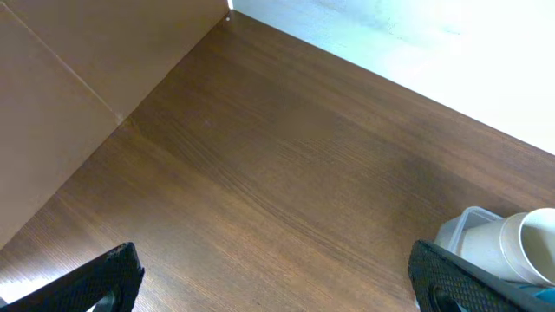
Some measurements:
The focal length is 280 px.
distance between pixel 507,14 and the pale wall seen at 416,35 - 5.6 inches.
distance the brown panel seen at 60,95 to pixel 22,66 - 2.9 inches.
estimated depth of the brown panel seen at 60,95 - 19.3 inches.
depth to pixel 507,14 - 16.9 inches.
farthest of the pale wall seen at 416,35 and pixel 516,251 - The pale wall seen at 416,35.
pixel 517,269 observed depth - 13.0 inches.
